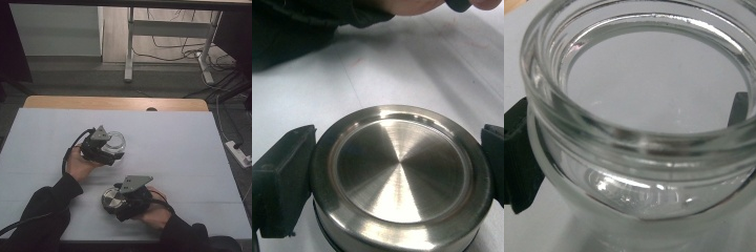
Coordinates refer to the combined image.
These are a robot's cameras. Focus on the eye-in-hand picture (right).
Operator: camera to the surface at (532, 138) distance pls
Use metres. Answer in a sentence.
Robot: The depth is 0.082 metres.
Operator: Say the depth of the surface at (723, 121). Use metres. Answer in a sentence.
Robot: I'd say 0.168 metres.
Operator: Would you say the surface at (671, 67) or the surface at (508, 136) is farther from the camera? Tell me briefly.
Robot: Looks like the surface at (671, 67).
Operator: The surface at (694, 63) or the surface at (534, 181), which one's closer? Answer in a sentence.
Robot: That would be the surface at (534, 181).
Operator: distance camera the surface at (698, 85)
Use metres. Tell me briefly.
Robot: Roughly 0.187 metres.
Operator: The surface at (723, 121) to the surface at (534, 181), how far? Use metres. Tell me briefly.
Robot: Roughly 0.135 metres.
